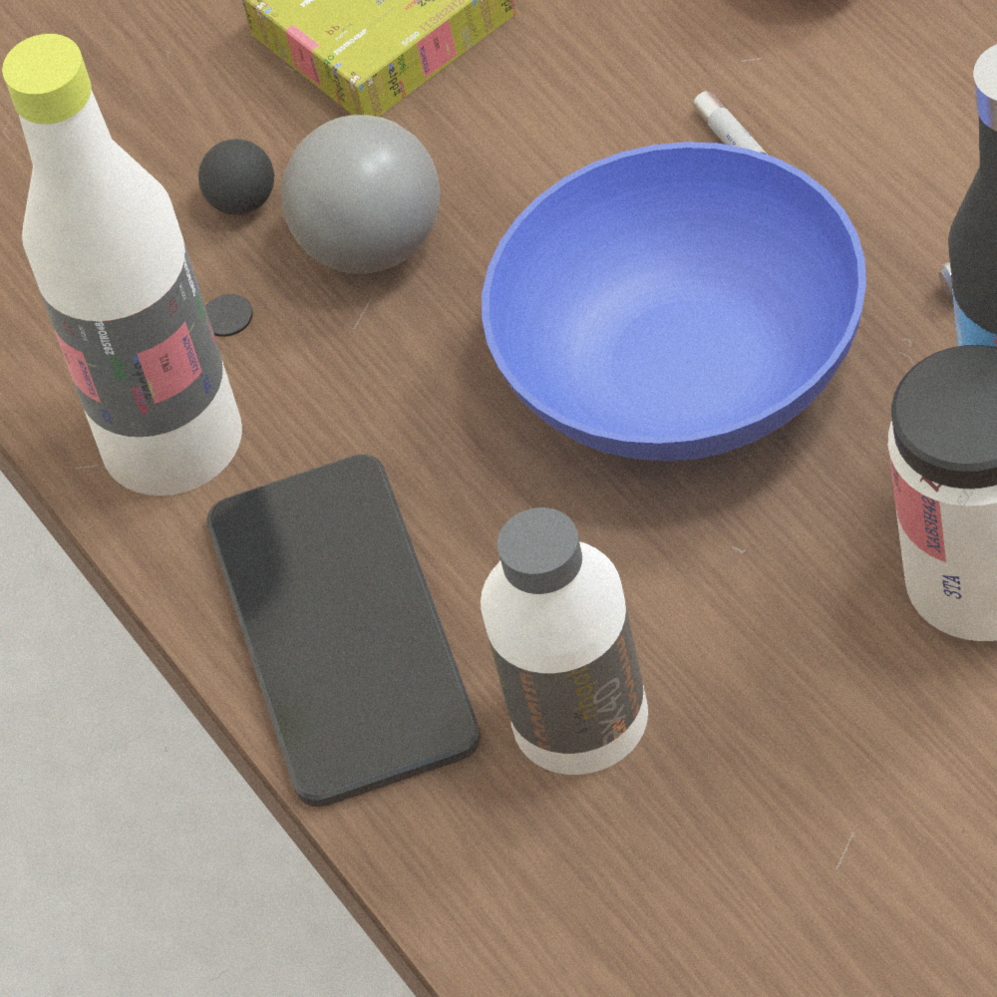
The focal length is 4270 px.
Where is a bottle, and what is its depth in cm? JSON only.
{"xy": [118, 285], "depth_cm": 165.2}
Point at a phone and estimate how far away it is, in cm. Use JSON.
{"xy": [342, 630], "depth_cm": 169.3}
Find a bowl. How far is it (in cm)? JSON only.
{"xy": [675, 299], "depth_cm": 177.4}
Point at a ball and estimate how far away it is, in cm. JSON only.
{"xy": [360, 193], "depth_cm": 176.2}
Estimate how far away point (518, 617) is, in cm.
157.9
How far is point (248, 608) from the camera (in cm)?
170.7
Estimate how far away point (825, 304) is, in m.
1.74
